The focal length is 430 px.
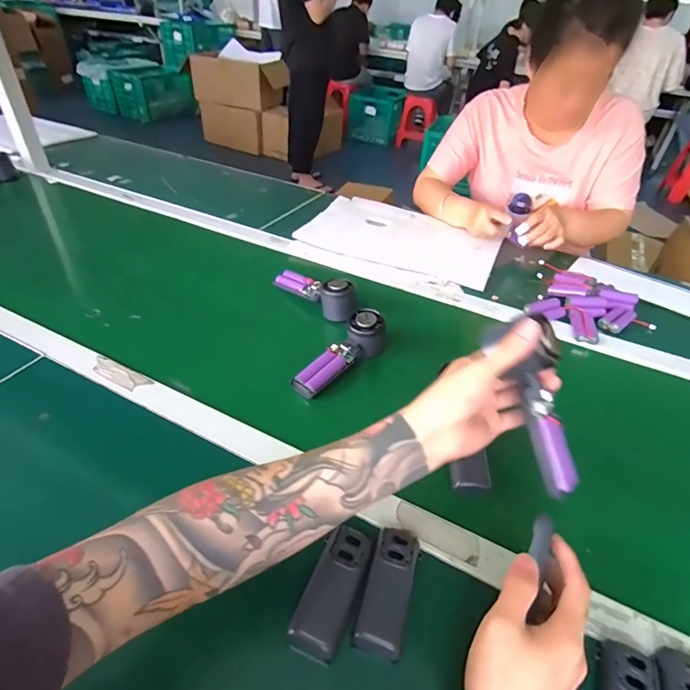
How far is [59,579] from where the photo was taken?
0.246 metres

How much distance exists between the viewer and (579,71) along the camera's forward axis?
0.790 meters

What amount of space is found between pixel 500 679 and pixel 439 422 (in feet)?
0.574

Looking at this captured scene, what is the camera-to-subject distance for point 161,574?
0.923 feet

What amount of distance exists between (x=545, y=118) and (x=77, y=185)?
42.60 inches

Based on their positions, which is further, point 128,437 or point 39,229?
point 39,229

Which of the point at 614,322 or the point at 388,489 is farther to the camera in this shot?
the point at 614,322

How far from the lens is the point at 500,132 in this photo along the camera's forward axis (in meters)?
0.998

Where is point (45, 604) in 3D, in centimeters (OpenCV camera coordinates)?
(-15.6, 13.6, 22.3)

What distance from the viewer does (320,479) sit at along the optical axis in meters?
0.327

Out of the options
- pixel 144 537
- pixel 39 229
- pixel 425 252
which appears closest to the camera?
pixel 144 537

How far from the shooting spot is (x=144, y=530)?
0.290 meters

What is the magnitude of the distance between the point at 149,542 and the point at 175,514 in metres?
0.022

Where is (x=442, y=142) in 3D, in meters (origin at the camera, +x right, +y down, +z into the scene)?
(0.241, -0.500, 1.053)

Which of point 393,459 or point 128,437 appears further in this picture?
point 128,437

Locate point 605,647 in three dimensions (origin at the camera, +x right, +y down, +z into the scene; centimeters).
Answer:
(21.6, 25.1, 35.5)

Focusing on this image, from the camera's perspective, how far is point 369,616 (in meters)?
0.360

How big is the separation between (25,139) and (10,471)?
90.4 centimetres

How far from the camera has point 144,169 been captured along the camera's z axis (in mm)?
1120

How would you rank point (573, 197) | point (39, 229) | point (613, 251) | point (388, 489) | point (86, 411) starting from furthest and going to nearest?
point (613, 251) → point (39, 229) → point (573, 197) → point (86, 411) → point (388, 489)

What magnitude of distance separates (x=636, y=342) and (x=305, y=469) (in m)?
0.638

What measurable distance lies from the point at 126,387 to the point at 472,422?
1.429ft

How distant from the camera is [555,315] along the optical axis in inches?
28.58
